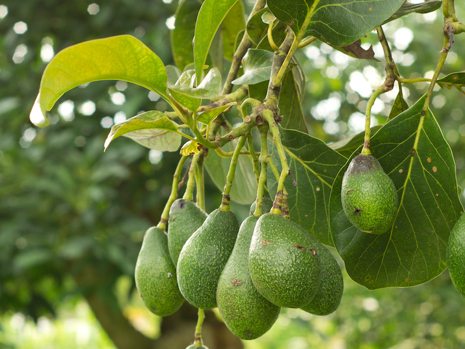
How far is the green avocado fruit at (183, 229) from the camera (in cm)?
70.8
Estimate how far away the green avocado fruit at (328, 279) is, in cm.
65.3
